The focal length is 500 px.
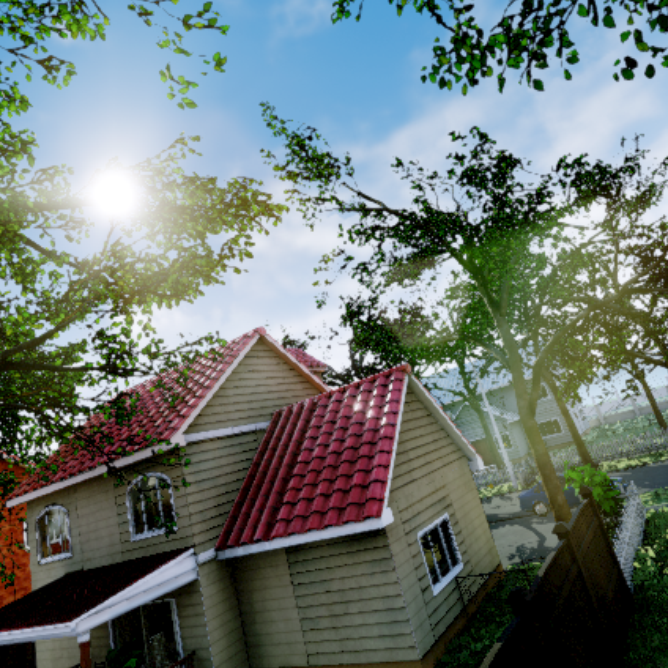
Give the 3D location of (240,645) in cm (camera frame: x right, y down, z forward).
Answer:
(-235, 784, 1397)

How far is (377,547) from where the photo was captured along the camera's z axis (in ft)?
39.5

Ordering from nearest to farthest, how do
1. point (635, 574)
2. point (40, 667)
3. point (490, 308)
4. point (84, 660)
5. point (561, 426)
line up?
point (84, 660), point (635, 574), point (490, 308), point (40, 667), point (561, 426)

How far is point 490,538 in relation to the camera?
16.3 metres

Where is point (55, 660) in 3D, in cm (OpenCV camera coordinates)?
(-838, 978, 1690)

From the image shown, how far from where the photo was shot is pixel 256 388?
17.4 m

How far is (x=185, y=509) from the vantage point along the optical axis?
14.0 m

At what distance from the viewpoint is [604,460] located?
31.8 metres

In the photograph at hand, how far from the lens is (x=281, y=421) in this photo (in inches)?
665

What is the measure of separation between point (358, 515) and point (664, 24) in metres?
10.7

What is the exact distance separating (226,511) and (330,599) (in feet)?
12.7

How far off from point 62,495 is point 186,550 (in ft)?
20.5

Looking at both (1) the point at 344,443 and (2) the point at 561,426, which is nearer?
(1) the point at 344,443

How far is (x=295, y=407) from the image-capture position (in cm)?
1702

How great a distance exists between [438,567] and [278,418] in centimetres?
659

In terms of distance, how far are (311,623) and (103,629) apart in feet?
22.2

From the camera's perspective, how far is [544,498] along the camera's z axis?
74.9 ft

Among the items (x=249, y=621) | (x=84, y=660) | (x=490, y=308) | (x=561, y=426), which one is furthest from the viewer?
(x=561, y=426)

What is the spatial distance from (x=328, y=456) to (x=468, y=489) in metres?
5.15

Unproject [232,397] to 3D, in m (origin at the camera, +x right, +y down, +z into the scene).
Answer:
(-3.18, 1.93, 16.43)

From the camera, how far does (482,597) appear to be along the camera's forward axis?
13241mm

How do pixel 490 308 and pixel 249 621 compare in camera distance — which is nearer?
pixel 249 621

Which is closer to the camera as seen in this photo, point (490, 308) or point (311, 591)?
point (311, 591)
